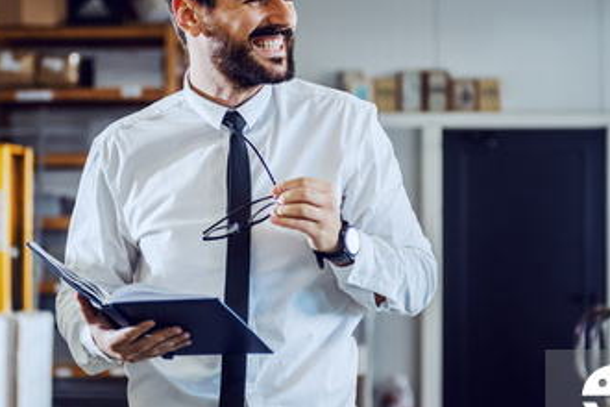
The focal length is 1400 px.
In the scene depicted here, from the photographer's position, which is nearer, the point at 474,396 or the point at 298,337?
the point at 298,337

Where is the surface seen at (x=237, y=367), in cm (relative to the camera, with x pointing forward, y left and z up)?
(186, 9, -22)

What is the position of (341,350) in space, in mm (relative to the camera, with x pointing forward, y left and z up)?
(1959, -50, -204)

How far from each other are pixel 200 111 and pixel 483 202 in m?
6.74

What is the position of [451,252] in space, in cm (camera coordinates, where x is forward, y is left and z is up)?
(860, -90, -30)

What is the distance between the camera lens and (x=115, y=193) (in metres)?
2.03

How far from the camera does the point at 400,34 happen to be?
866cm

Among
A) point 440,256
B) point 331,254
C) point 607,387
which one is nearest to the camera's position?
point 331,254

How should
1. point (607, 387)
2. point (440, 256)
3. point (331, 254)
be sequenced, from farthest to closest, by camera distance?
point (440, 256), point (607, 387), point (331, 254)

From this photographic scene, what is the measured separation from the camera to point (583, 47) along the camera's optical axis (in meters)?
8.66

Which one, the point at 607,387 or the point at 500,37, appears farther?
the point at 500,37

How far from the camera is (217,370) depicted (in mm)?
1900

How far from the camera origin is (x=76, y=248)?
6.78ft

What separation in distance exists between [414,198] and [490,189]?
47 centimetres

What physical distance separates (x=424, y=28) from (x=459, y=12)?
241 mm

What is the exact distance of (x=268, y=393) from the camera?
189cm

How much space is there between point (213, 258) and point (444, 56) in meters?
6.89

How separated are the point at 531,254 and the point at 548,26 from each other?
141 centimetres

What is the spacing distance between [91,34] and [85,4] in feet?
0.65

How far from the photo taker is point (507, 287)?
28.3ft

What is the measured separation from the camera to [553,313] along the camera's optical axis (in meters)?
8.62

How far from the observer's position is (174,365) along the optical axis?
1927mm

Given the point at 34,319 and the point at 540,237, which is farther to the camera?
the point at 540,237
